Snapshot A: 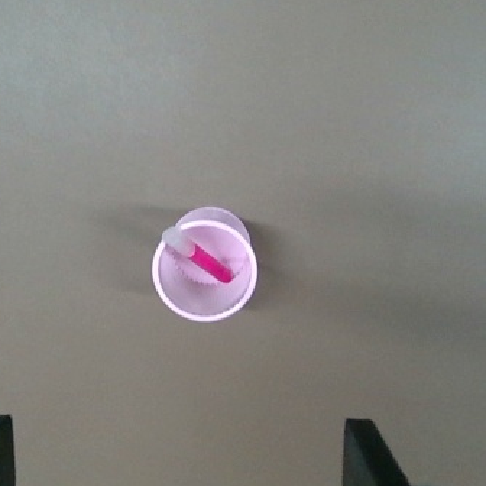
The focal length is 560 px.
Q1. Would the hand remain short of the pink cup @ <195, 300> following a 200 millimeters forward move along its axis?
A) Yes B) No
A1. A) Yes

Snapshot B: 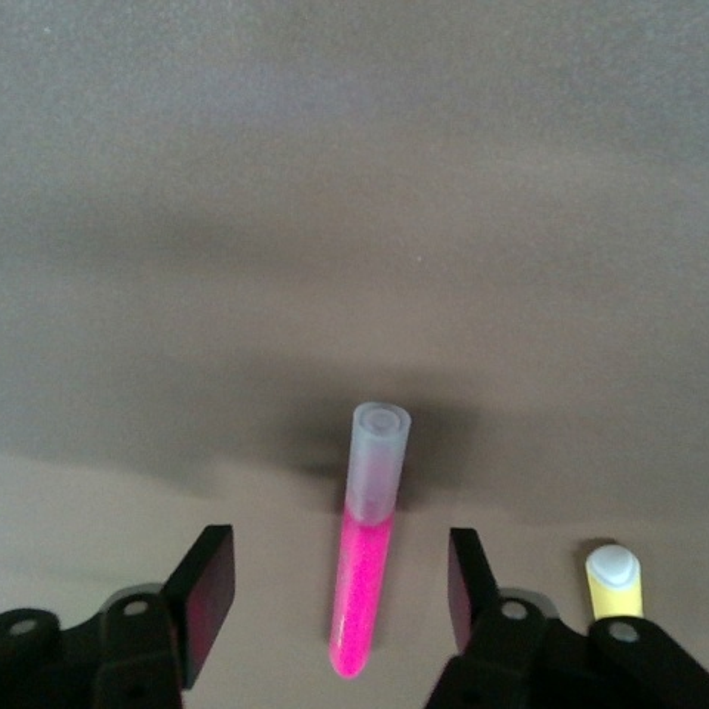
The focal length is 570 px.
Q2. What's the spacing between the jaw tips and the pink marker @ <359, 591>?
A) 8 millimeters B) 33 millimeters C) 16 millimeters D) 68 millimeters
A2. B) 33 millimeters

